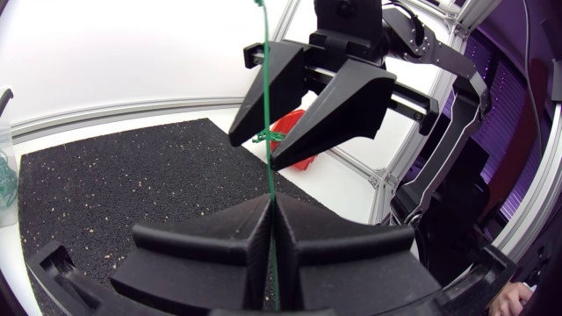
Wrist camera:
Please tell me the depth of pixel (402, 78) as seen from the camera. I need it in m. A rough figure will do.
0.62 metres.

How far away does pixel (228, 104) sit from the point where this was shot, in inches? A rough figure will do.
33 inches.

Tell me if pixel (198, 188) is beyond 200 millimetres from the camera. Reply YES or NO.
YES.

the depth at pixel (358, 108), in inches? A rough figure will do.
5 inches.

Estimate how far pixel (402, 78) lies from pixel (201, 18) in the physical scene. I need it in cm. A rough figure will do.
76 centimetres.

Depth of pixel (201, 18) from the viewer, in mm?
529 millimetres.

